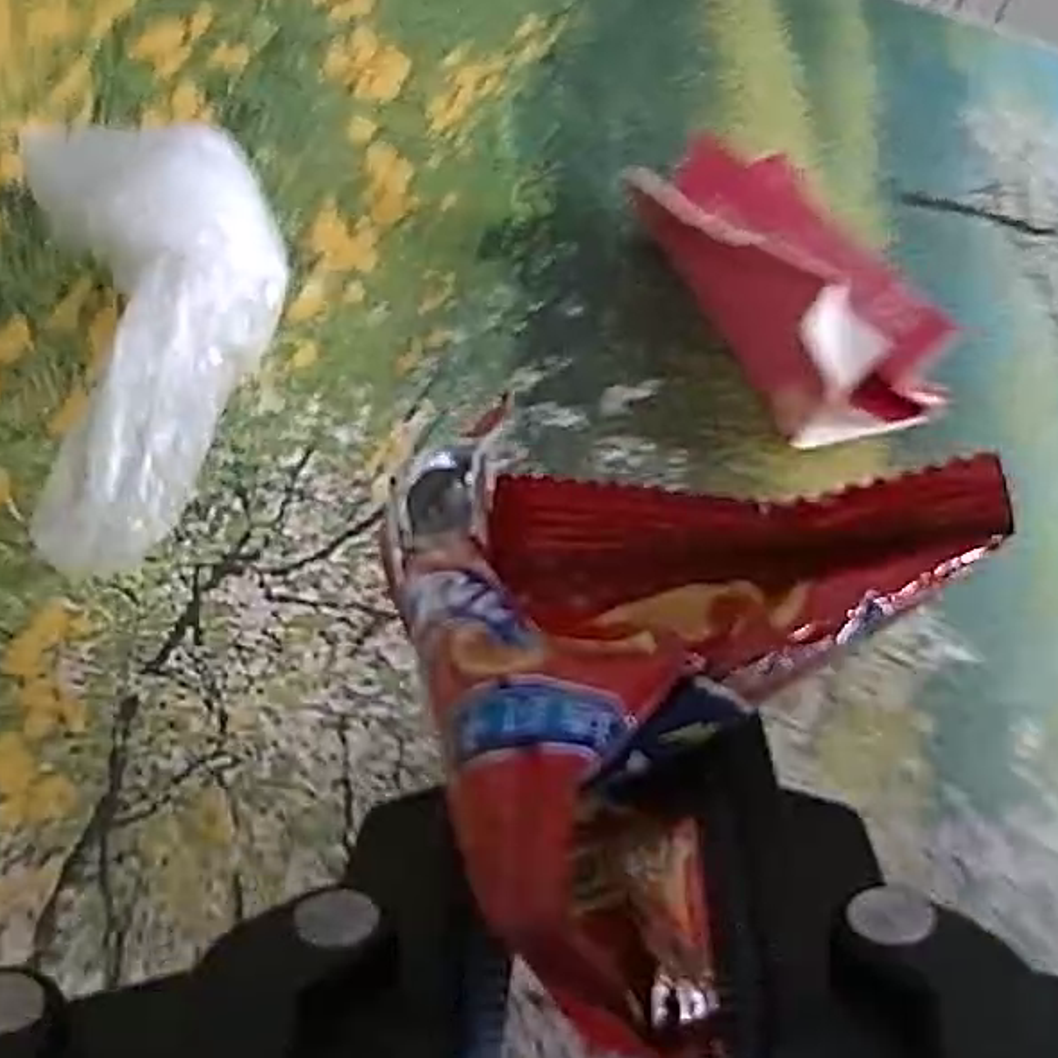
Prompt: Compute the norm of the vector from the white plastic bag at (156, 330) to the red wrapper at (802, 303).
Response: approx. 11.4 centimeters

Prompt: Which is nearer in depth, the red wrapper at (802, 303) or the white plastic bag at (156, 330)?
Response: the white plastic bag

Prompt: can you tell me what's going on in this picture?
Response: a black gripper is holding a crumpled, shiny snack wrapper over a surface printed with a painted nature scene. two other bits of what looks like litter are lying on the surface, one clear-white and plasticky and the other folded and pinkish red.

Prompt: What gripper opening do I need for the red wrapper at (802, 303)?
Response: approx. 3.5 centimeters

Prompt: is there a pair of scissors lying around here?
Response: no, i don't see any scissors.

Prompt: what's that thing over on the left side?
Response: a bent piece of whitish, see-through plastic

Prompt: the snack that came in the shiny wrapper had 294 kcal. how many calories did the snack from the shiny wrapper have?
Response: 294 kcal

